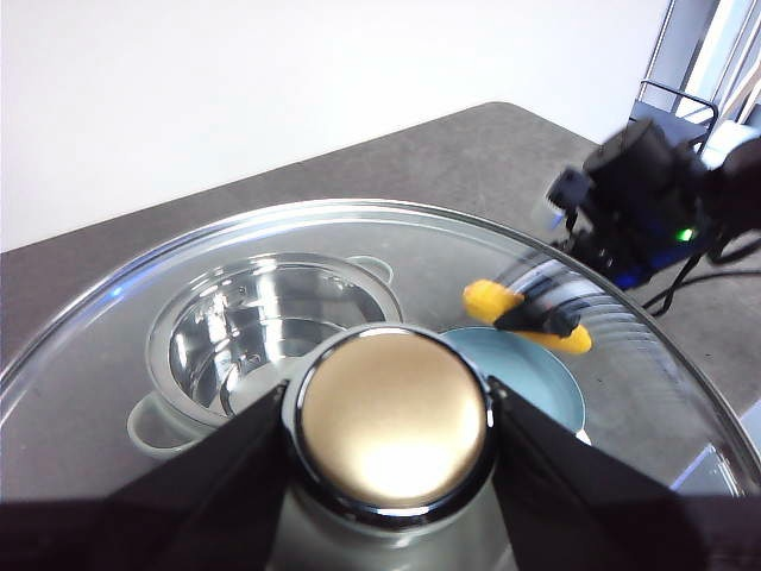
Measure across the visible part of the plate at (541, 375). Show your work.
Physical span ≈ 17.1 cm
Edges: (457, 329), (584, 405)
Apparent span = √((584 − 457)² + (405 − 329)²) = 148 px
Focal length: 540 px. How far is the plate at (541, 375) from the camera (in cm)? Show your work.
Depth = focal length × physical span ÷ apparent span = 540 × 17.1 ÷ 148 = 62.4 cm
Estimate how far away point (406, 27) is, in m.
1.011
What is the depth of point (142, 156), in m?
0.839
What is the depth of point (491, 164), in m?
1.039
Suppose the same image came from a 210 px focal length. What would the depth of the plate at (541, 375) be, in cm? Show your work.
Depth = focal length × physical span ÷ apparent span = 210 × 17.1 ÷ 148 = 24.3 cm
